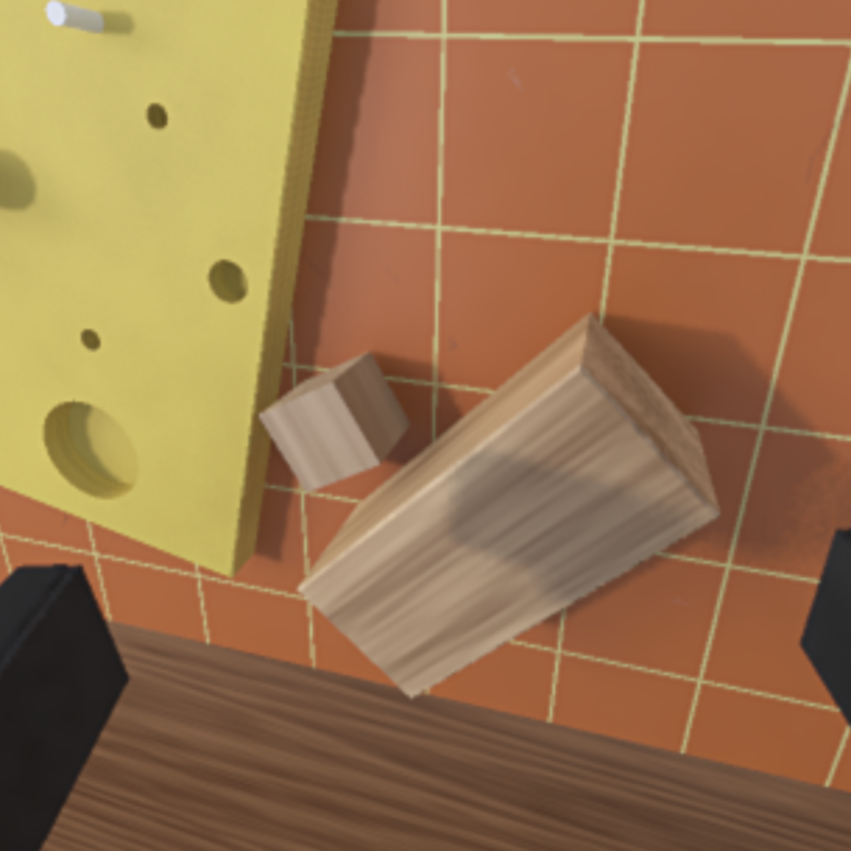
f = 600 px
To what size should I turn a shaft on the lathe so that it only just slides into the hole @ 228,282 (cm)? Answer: Roughly 1.1 centimeters
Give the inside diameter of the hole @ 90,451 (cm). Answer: Roughly 3.3 centimeters
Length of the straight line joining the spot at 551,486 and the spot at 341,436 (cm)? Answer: Roughly 5.6 centimeters
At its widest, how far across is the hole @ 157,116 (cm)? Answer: Roughly 0.6 centimeters
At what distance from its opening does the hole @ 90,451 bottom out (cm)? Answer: Roughly 1.0 centimeters
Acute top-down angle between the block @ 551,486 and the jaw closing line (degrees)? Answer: Roughly 43°
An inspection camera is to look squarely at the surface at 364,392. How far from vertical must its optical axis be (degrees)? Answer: Roughly 90°
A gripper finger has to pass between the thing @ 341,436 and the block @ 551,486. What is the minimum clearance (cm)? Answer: Roughly 0.8 centimeters
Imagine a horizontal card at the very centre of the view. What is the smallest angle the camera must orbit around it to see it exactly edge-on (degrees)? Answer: Roughly 59°
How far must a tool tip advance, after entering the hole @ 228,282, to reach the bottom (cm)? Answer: Roughly 0.7 centimeters
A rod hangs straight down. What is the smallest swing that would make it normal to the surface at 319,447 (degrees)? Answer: Roughly 0°
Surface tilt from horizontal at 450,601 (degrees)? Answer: Roughly 0°
